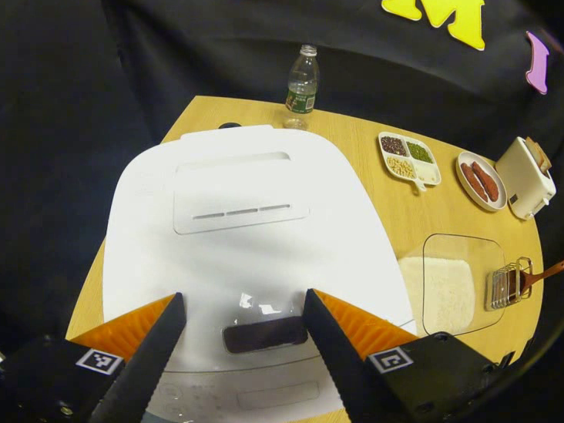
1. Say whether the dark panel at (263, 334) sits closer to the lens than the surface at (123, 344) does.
No
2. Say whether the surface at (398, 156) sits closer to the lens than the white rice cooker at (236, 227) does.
No
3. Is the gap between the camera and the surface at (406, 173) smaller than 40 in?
Yes
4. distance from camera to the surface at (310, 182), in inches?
Approx. 8.3 in
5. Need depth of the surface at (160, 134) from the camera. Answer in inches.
Approx. 28.1 in
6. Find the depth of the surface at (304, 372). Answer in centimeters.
Approx. 12.6 cm
